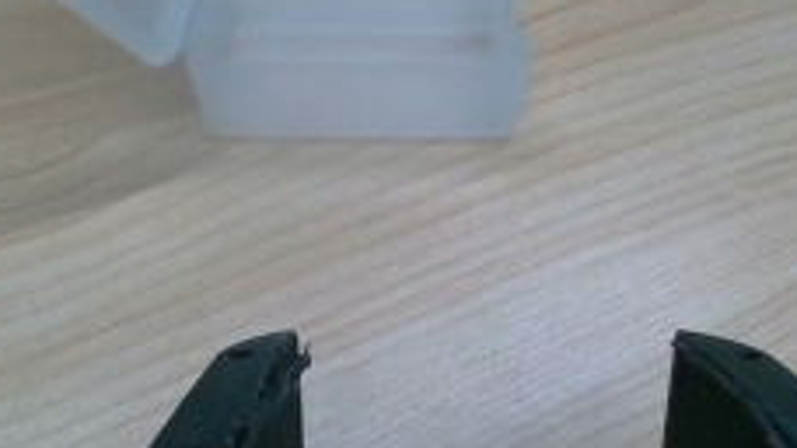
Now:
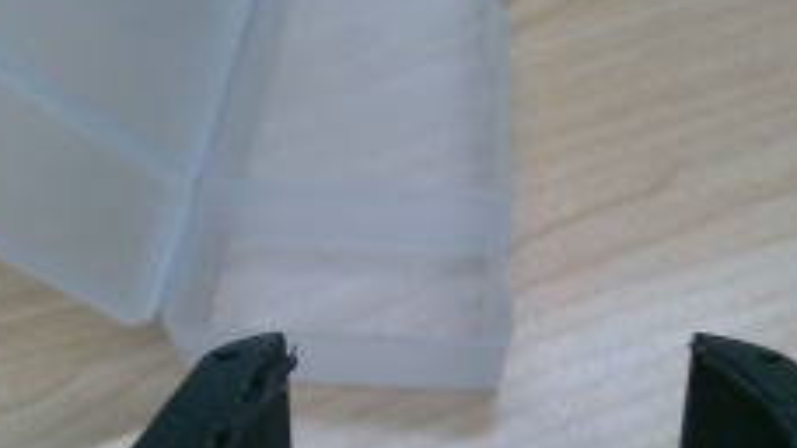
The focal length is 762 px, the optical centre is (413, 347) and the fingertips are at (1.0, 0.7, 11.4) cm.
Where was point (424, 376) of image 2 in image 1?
[442, 126]
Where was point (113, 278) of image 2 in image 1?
[135, 11]
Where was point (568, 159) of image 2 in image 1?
out of view
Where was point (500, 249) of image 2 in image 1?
[502, 26]
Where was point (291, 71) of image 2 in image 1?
out of view
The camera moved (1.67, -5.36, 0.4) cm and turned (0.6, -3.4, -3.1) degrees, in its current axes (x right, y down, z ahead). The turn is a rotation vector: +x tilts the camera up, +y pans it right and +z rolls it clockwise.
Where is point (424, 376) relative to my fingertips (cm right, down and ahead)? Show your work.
Match in image 1: (442, 126)
Lens distortion: small
Without the rotation = (442, 126) rotated by (-0.6, 3.4, 3.1) degrees = (499, 137)
Shift in y = 137 - 376 = -239 px
Pixels from centre = 137 - 347 = -210 px
Depth = (focal length * move down - pixels from centre * move ahead) / shift = (762 * (-5.36) - (-210) * 0.4) / (-239) = (-4084.32 - (-84)) / (-239) = -4000.32 / (-239) = 16.7 cm
Right of the camera = (x - centre x) * depth / focal length = (424 - 413) * 16.7 / 762 = 0.2 cm
Down from the camera = (y - centre y) * depth / focal length = (376 - 347) * 16.7 / 762 = 0.6 cm
From the fingertips = (right, down, depth) - fingertips = (0.2, 0.6, 16.7) - (1.0, 0.7, 11.4) = (-0.8, -0.1, 5.3) cm
Is that point where the fingertips would close? no
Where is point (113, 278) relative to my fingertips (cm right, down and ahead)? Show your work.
Match in image 1: (135, 11)
Lens distortion: small
Without the rotation = (135, 11) rotated by (-0.6, 3.4, 3.1) degrees = (204, 14)
Shift in y = 14 - 278 = -264 px
Pixels from centre = 14 - 347 = -333 px
Depth = (focal length * move down - pixels from centre * move ahead) / shift = (762 * (-5.36) - (-333) * 0.4) / (-264) = (-4084.32 - (-133.2)) / (-264) = -3951.12 / (-264) = 15.0 cm
Right of the camera = (x - centre x) * depth / focal length = (113 - 413) * 15.0 / 762 = -5.9 cm
Down from the camera = (y - centre y) * depth / focal length = (278 - 347) * 15.0 / 762 = -1.4 cm
From the fingertips = (right, down, depth) - fingertips = (-5.9, -1.4, 15.0) - (1.0, 0.7, 11.4) = (-6.9, -2.1, 3.6) cm
Is that point where the fingertips would close? no
